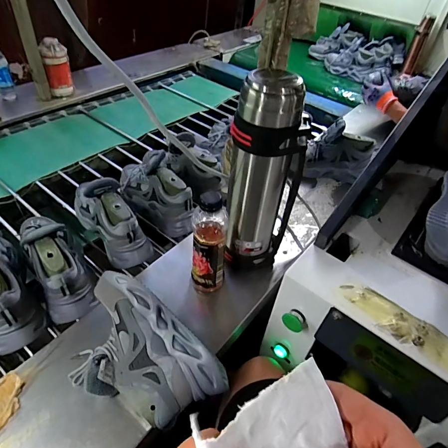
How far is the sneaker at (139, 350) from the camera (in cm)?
53.3
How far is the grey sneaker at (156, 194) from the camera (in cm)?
84.4
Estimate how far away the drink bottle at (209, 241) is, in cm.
64.1
